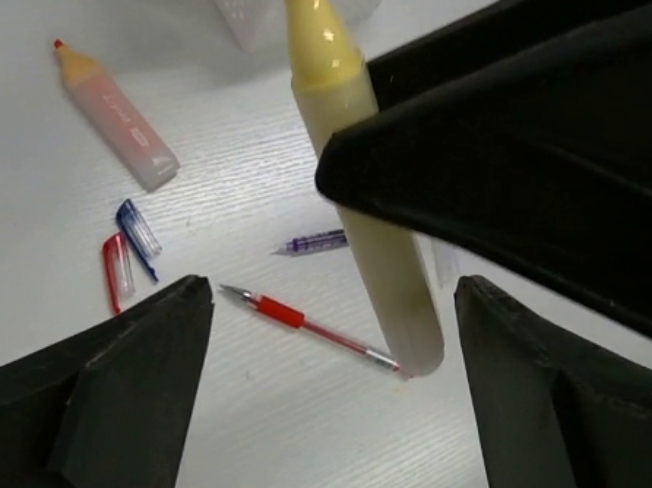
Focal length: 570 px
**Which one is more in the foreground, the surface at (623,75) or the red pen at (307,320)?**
The surface at (623,75).

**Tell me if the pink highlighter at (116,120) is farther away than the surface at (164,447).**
Yes.

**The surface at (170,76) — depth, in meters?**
0.366 m.

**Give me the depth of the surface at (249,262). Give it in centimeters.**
35.5 cm.

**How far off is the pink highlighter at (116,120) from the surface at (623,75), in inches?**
12.0 in.

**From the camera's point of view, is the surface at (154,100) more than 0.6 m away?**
No.

